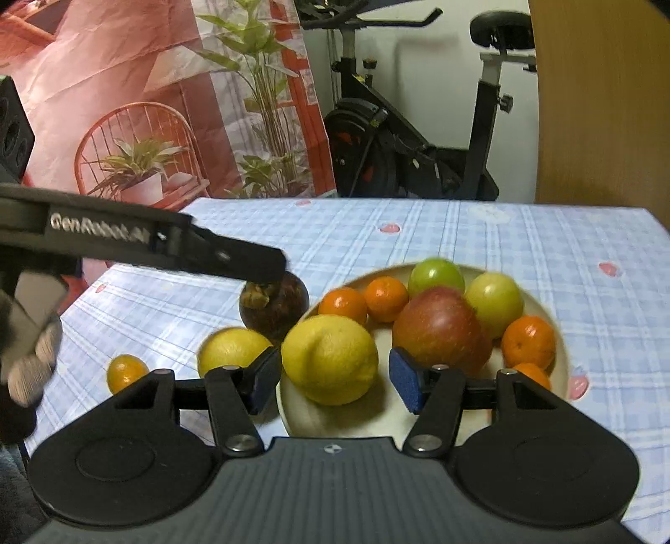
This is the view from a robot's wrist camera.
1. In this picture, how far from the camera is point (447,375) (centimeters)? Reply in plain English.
Around 9.0 centimetres.
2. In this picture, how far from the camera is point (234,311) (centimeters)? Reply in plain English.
Around 31.0 centimetres.
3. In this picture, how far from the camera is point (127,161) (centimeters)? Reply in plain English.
Around 77.1 centimetres.
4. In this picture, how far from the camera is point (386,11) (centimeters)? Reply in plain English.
Around 99.3 centimetres.
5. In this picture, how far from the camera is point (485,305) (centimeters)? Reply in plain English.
Around 19.6 centimetres.
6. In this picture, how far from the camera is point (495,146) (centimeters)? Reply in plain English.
Around 104.3 centimetres.
